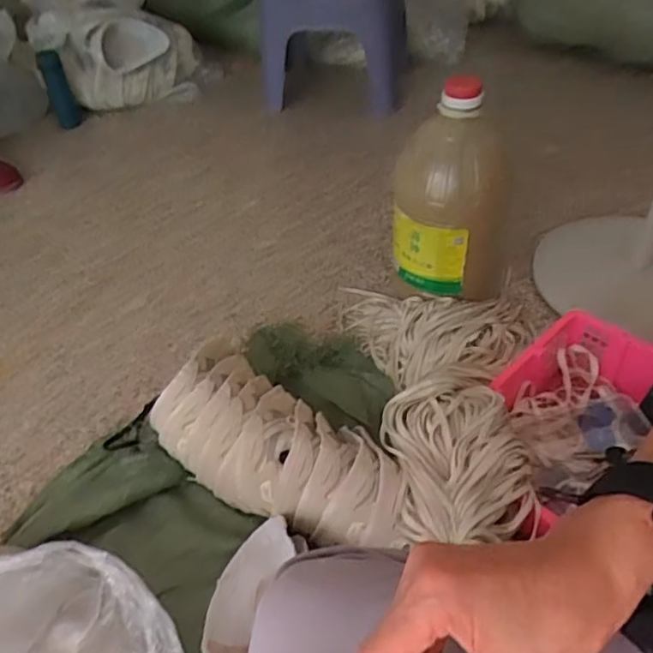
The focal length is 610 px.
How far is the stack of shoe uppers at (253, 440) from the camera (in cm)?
85.9
